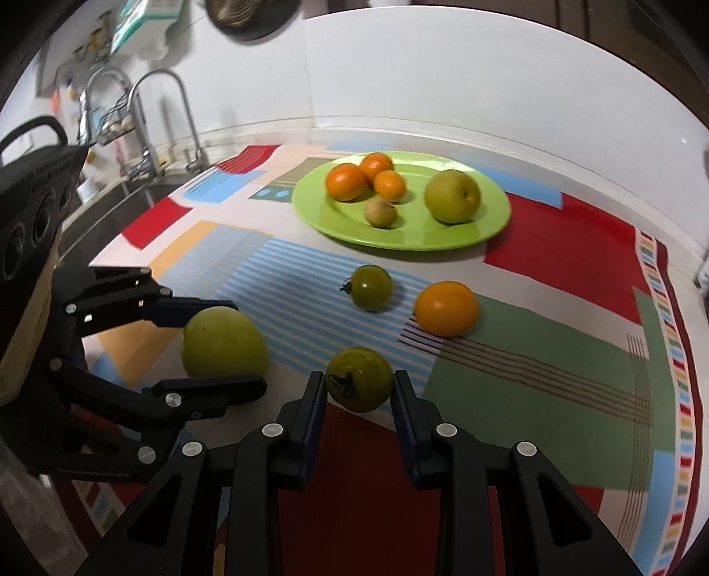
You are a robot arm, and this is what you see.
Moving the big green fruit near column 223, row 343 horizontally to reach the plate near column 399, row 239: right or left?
right
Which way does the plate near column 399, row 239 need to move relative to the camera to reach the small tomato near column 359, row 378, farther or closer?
closer
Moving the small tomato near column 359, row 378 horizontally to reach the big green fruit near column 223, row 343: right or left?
left
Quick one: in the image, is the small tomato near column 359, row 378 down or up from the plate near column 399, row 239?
down
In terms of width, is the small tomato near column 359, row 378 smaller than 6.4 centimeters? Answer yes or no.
yes
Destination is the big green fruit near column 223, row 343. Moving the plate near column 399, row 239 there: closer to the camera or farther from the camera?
closer
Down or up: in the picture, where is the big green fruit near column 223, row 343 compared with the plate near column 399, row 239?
down
